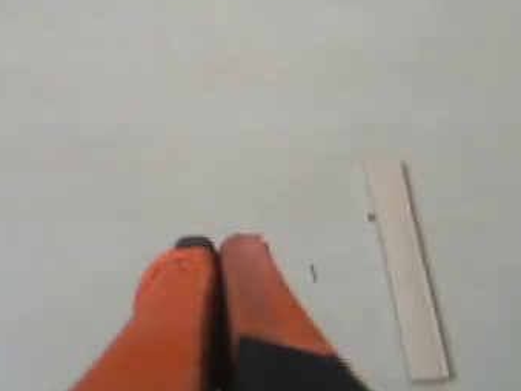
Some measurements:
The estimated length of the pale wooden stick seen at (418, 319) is 10.9 centimeters.
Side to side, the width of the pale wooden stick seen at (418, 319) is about 1.9 centimeters.
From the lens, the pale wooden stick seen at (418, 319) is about 35.6 centimeters away.
